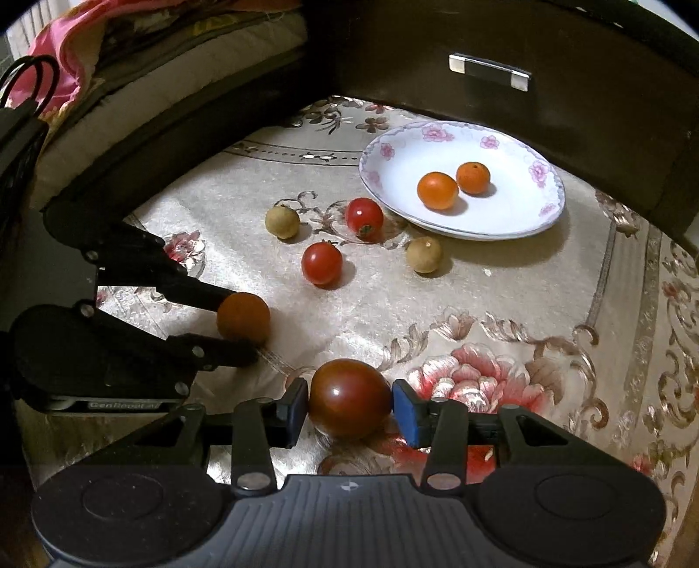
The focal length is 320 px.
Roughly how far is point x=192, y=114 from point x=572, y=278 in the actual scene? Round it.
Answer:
~0.44 m
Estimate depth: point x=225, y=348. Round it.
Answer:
~0.17 m
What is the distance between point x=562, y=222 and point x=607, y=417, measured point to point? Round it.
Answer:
~0.18 m
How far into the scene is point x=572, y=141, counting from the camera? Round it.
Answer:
~0.25 m
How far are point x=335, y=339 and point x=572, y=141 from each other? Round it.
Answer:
~0.32 m
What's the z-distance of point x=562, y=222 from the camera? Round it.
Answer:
~0.24 m
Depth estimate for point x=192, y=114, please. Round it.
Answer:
~0.31 m
